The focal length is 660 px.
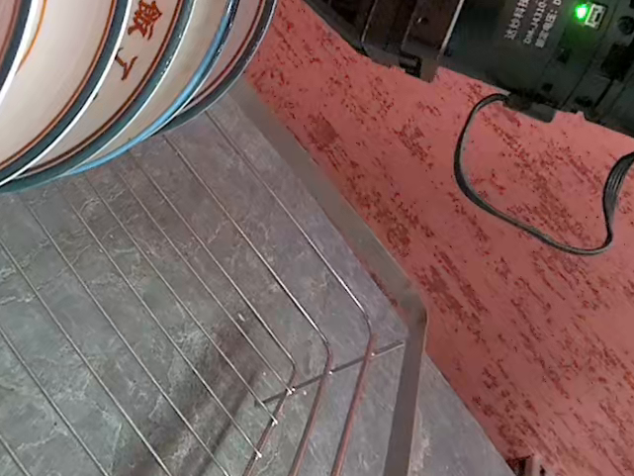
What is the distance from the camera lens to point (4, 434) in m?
0.269

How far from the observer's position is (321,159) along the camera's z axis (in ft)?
2.632

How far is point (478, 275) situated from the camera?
2.532ft

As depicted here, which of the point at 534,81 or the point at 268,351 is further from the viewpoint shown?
the point at 268,351

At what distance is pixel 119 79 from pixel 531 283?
1.937 ft

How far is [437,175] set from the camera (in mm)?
766

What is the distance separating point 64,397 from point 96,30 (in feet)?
0.533

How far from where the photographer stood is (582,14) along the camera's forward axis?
0.763 ft

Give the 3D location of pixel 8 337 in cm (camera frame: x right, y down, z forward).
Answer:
(-14.0, 4.2, 29.0)

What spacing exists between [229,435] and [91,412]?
9.7 centimetres

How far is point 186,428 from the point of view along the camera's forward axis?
0.362m

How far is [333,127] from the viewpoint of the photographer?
0.792 meters

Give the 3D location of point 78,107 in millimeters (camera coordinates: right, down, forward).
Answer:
(-88, -45, 233)

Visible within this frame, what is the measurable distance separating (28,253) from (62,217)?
0.042 m

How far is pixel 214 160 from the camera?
0.580 metres

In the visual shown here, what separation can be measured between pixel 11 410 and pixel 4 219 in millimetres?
99

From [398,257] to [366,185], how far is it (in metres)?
0.084

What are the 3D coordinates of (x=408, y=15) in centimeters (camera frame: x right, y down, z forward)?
(3.0, -7.2, 23.1)

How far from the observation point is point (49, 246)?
35.0 cm
